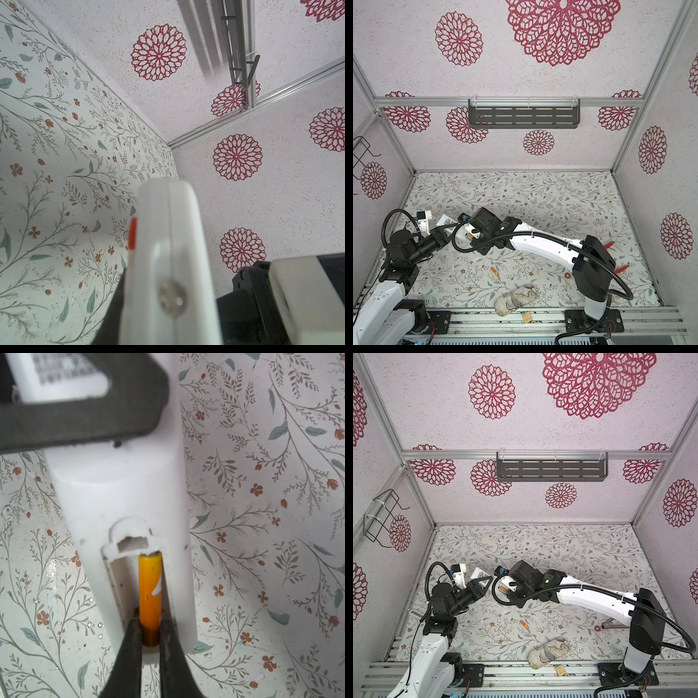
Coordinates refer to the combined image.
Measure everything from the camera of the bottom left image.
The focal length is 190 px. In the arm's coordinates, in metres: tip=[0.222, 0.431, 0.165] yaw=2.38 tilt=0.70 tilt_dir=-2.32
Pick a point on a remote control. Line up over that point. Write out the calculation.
Remote control: pixel (116, 496)
Spot straight below the gripper: (148, 630)
Error right in the image ≈ -0.010 m
Error up in the image ≈ 0.050 m
Image right, in the arm's axes = (cos(yaw), sin(yaw)) = (cos(2.38), sin(2.38)) = (-0.724, 0.690)
Image up, in the arm's axes = (-sin(yaw), cos(yaw)) = (-0.690, -0.724)
Move = error right · image right + error up · image up = -0.010 · (-0.724, 0.690) + 0.050 · (-0.690, -0.724) = (-0.027, -0.043) m
New position = tip + move = (0.222, 0.431) + (-0.027, -0.043) = (0.195, 0.388) m
Length of the move = √((-0.027)² + (-0.043)²) = 0.051 m
Lined up before moving (within 0.02 m)? 0.051 ≥ 0.02, so no
